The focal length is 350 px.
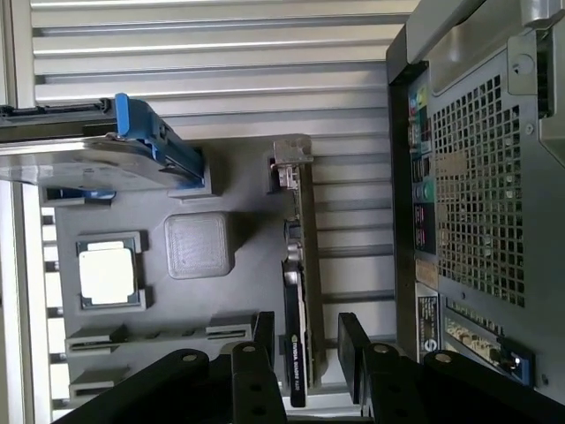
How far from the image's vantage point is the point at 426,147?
24.7cm

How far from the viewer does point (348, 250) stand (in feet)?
0.982

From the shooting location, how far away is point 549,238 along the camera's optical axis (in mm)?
139

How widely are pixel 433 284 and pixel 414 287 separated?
0.116 ft

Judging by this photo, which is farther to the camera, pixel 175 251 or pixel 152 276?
pixel 152 276

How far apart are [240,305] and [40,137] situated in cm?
19.6

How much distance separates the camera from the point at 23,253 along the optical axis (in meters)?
0.299

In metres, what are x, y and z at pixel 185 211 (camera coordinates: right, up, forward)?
(-0.081, 0.003, 0.290)

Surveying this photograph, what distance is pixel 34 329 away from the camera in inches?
11.67

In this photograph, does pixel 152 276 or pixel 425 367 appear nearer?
pixel 425 367

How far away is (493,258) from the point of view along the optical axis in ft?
0.582

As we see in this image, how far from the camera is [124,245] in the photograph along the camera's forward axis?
0.278 metres

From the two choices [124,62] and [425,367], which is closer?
[425,367]

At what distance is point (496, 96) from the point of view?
0.554 feet

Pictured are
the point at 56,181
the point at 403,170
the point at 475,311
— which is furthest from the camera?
the point at 403,170

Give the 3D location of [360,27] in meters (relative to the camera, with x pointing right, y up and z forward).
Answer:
(0.066, 0.160, 0.296)

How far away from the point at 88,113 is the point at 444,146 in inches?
7.86

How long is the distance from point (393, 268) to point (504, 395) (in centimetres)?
21.5

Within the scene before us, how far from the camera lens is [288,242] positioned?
22.6 centimetres

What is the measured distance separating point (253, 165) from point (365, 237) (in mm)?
112

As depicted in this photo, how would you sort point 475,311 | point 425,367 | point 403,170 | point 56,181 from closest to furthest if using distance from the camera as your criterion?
1. point 425,367
2. point 475,311
3. point 56,181
4. point 403,170

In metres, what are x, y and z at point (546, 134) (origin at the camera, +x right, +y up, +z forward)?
(0.109, 0.033, 0.143)
